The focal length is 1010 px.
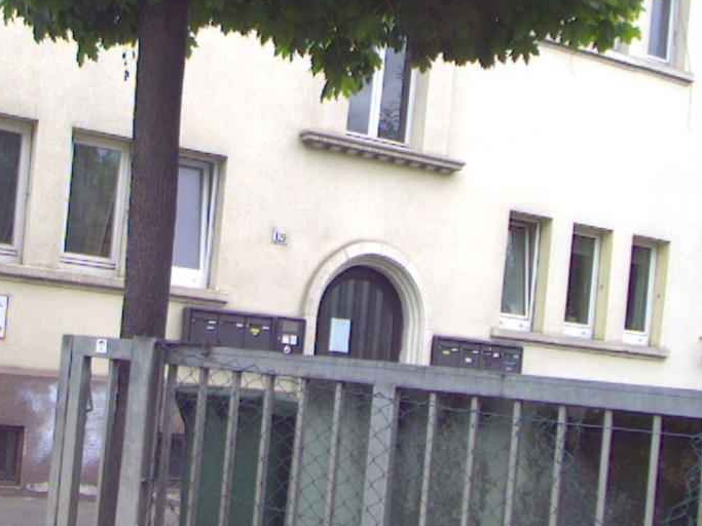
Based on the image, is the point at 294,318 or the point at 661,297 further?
the point at 661,297

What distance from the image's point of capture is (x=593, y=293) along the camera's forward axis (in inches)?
449

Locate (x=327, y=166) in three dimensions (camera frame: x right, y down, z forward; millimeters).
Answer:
(-246, -835, 9459)

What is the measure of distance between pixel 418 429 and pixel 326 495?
0.41 meters

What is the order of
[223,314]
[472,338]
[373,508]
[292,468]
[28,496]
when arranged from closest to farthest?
[373,508], [292,468], [28,496], [223,314], [472,338]

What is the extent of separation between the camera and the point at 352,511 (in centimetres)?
359

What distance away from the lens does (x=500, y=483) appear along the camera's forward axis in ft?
11.3

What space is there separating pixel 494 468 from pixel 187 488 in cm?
129

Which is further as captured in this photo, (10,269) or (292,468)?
(10,269)

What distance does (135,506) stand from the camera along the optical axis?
8143mm

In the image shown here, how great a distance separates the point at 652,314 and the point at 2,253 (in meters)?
7.31

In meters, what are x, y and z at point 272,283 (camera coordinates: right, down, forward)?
(-0.72, 0.18, 9.13)

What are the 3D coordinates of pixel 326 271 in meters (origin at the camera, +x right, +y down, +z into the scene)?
(-0.24, 0.08, 9.34)

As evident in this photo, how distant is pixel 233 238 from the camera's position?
8942mm

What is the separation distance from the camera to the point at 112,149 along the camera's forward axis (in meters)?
8.53

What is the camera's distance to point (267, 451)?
3.82 m

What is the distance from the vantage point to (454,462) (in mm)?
3511

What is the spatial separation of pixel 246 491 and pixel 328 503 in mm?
408

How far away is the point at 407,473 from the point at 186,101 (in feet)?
5.80

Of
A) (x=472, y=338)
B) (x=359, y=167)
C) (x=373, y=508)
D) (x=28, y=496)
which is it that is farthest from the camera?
(x=472, y=338)

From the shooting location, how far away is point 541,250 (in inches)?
434

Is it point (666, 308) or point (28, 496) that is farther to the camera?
point (666, 308)

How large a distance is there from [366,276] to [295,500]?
6.23m
